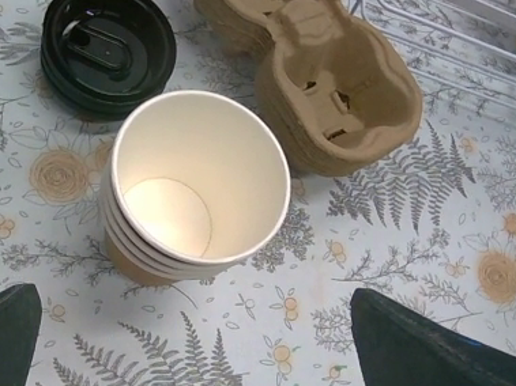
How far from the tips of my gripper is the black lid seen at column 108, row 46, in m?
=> approx. 0.273 m
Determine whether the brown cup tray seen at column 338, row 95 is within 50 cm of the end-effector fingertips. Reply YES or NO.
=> YES
